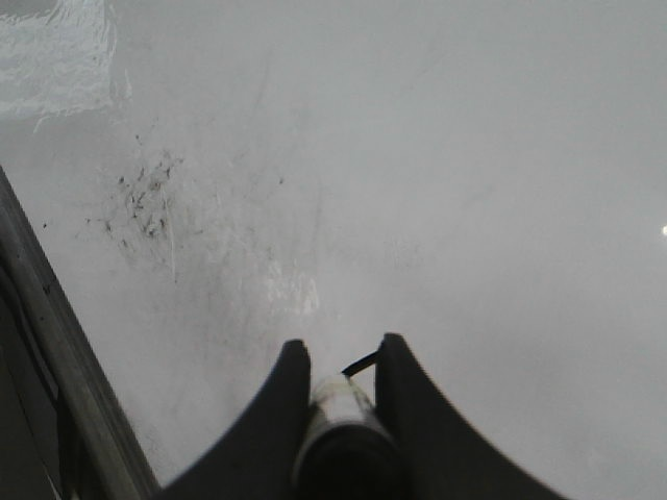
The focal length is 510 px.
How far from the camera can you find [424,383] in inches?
3.57

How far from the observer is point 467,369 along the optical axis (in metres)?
0.18

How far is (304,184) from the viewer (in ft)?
0.77

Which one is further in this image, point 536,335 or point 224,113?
point 224,113

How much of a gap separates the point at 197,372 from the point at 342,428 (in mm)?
158

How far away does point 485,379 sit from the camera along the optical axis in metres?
0.18

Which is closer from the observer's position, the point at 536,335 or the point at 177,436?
the point at 536,335

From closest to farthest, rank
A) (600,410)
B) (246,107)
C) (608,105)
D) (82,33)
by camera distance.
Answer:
(600,410), (608,105), (246,107), (82,33)

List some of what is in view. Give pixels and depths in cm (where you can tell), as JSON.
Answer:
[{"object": "stroke", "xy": [361, 365], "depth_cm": 9.7}, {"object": "marker", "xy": [340, 401]}]

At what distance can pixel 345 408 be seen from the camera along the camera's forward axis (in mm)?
101

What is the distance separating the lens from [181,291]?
0.24m

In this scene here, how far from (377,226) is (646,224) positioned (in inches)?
3.78

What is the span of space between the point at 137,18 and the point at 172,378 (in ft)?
0.77

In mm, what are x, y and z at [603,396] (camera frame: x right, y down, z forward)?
(83, 49, 161)

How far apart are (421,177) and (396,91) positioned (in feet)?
0.15

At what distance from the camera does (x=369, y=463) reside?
0.07m

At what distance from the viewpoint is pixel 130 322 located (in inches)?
9.63

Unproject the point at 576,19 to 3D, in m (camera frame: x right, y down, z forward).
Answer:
(0.098, -0.090, 0.211)
